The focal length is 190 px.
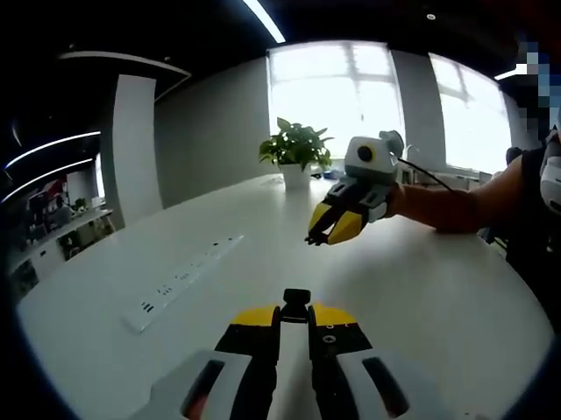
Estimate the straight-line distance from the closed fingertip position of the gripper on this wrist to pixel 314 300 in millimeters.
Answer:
102

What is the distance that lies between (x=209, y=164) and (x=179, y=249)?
254.6 centimetres

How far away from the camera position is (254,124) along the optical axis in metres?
2.233

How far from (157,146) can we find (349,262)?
12.361ft

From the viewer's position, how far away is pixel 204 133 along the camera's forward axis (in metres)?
2.389

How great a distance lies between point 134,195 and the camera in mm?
1775

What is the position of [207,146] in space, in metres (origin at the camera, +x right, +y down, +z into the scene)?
(-1.235, -1.119, 2.451)

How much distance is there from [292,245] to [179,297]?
22.2 centimetres

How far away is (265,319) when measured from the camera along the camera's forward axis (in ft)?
0.297

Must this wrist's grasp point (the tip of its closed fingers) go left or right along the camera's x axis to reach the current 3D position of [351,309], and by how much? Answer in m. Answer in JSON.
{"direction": "right", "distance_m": 0.074}

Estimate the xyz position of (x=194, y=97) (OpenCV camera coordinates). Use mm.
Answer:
(-1530, -1983, 2212)

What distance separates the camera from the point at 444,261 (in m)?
0.232

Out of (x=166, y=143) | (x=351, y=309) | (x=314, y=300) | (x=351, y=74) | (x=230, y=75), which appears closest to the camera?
(x=351, y=309)

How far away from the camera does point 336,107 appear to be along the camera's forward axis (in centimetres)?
202.3

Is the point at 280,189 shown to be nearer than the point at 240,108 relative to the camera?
Yes

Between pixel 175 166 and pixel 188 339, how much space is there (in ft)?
10.865

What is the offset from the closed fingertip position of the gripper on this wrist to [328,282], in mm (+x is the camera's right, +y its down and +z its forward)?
(56, 33, 117)

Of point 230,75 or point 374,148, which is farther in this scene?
point 230,75

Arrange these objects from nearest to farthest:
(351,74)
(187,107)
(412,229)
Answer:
(412,229) → (351,74) → (187,107)

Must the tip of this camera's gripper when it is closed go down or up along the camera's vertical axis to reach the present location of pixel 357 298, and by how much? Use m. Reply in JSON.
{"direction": "down", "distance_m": 0.045}

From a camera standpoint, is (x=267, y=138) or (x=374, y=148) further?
(x=267, y=138)

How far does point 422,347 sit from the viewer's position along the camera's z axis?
4.43 inches

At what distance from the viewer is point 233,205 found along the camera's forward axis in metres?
0.717

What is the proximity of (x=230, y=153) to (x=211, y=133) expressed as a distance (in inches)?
18.37

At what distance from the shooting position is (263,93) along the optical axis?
2061 millimetres

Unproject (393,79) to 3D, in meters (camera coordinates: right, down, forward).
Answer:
(1.385, -1.896, 1.647)

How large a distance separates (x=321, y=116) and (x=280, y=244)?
2.286 metres
